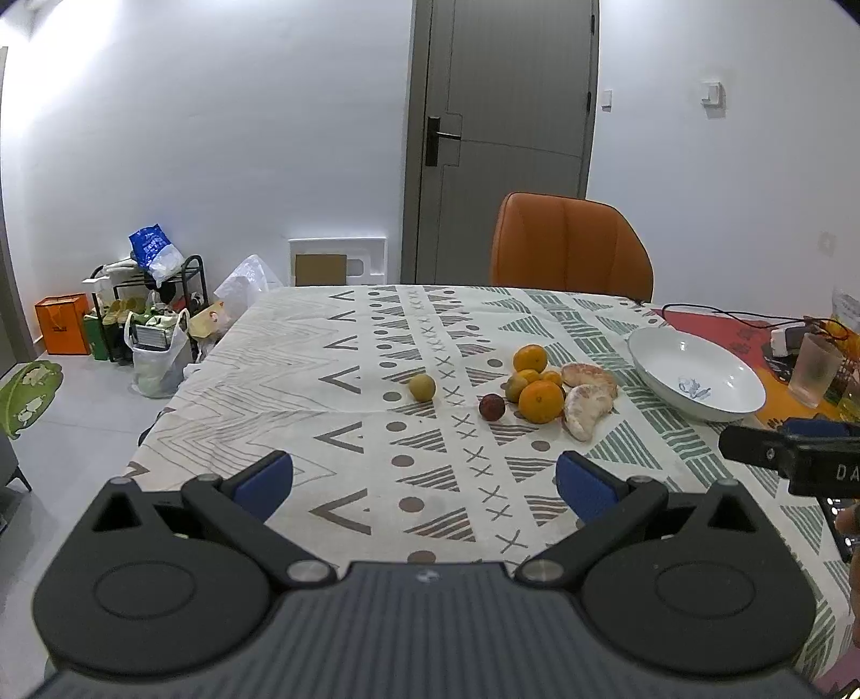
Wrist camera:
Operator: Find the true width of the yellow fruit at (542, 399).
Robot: approx. 4.4 cm
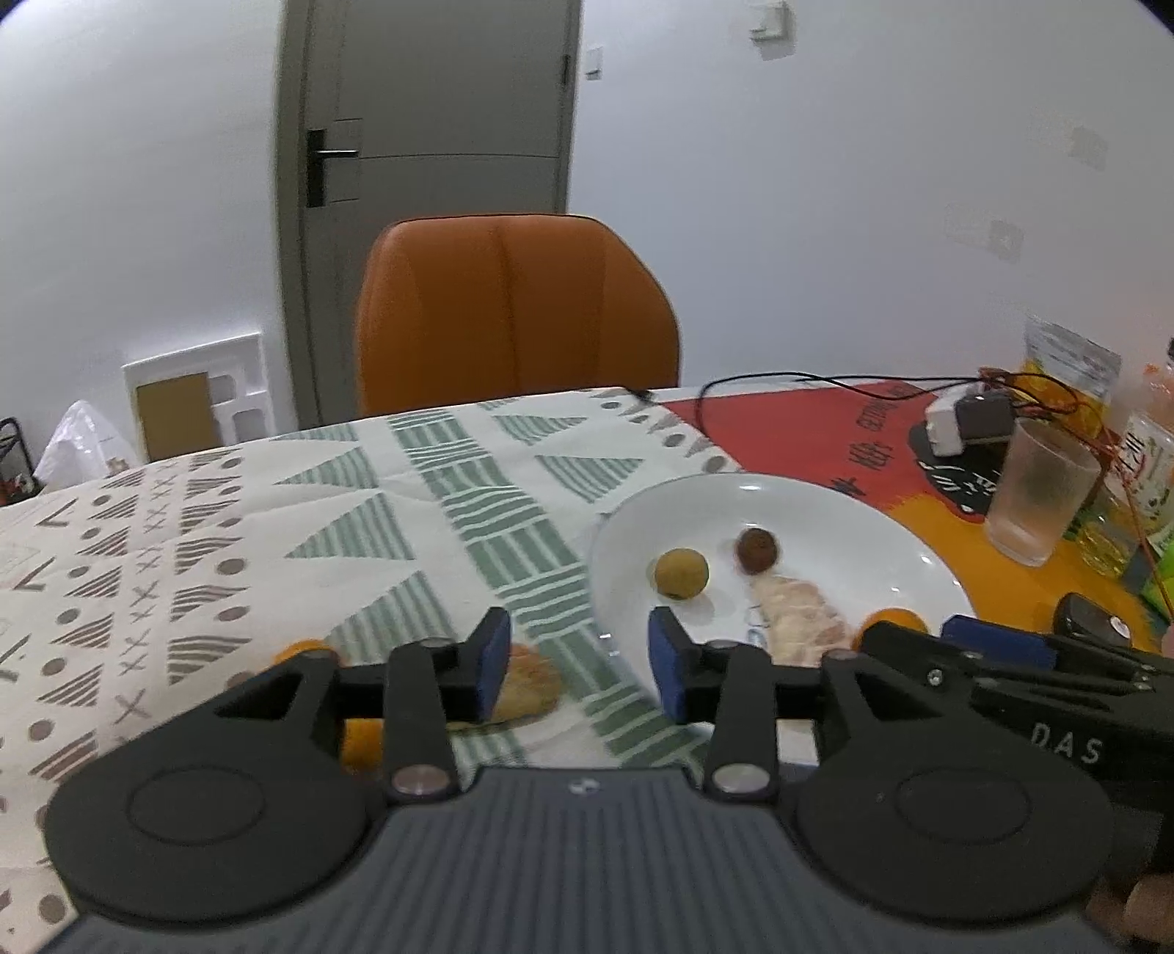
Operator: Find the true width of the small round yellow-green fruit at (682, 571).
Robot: approx. 2.8 cm
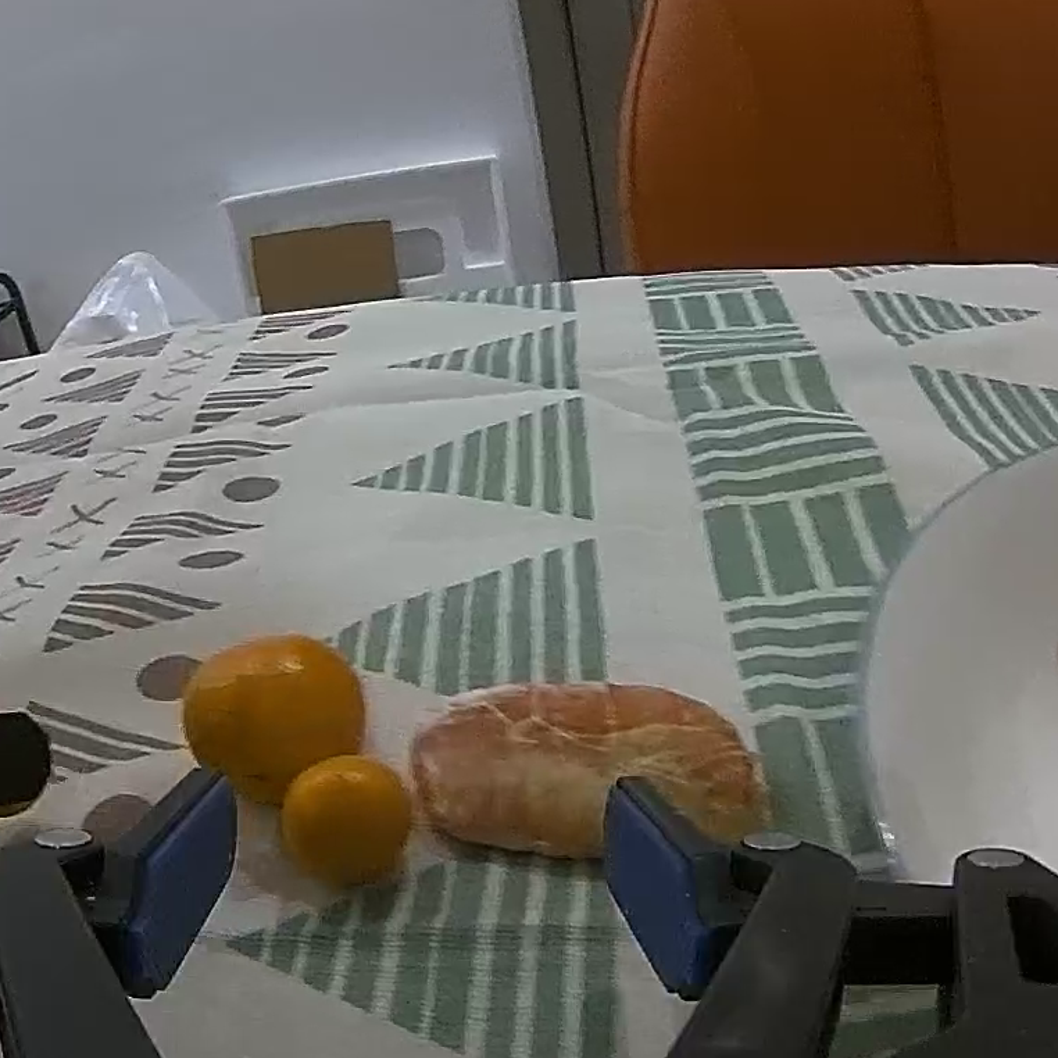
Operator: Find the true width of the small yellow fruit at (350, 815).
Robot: approx. 2.4 cm
